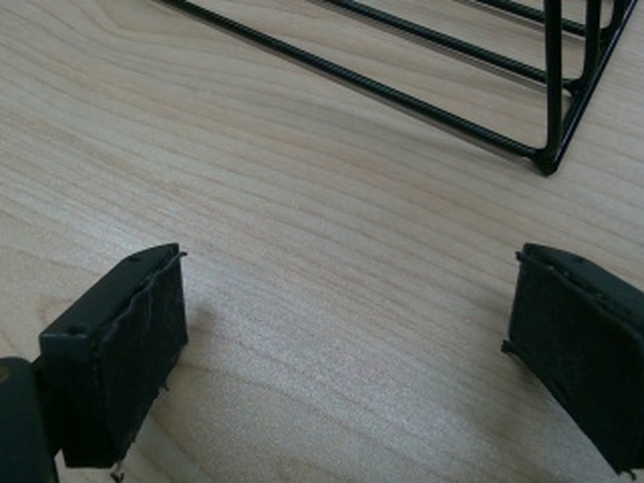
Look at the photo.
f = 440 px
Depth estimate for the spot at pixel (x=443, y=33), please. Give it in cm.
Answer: 15.5 cm.
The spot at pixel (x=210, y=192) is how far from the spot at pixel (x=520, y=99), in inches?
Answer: 4.0 in.
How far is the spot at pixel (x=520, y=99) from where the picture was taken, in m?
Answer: 0.140 m.
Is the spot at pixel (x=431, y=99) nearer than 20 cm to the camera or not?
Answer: Yes.
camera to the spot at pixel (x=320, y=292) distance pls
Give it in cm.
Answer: 10.7 cm.
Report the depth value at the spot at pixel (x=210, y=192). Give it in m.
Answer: 0.121 m.
